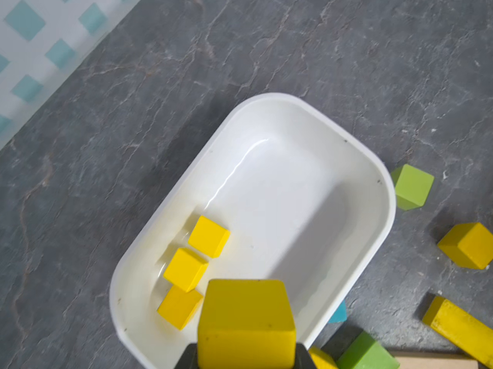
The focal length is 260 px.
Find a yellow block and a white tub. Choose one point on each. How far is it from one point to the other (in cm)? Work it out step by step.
Yellow block: pixel (246, 333), depth ≈ 7.7 cm
White tub: pixel (374, 237), depth ≈ 20.7 cm
Gap in the image plane ≈ 10.5 cm
Depth gap = 20.7 - 7.7 = 13.0 cm
Straight-line distance = sqrt(gap in the image plane^2 + depth gap^2) = sqrt(10.5^2 + 13.0^2) = 16.7 cm
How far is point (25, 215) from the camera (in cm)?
30.2
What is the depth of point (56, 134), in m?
0.309
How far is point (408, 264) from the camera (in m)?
0.263
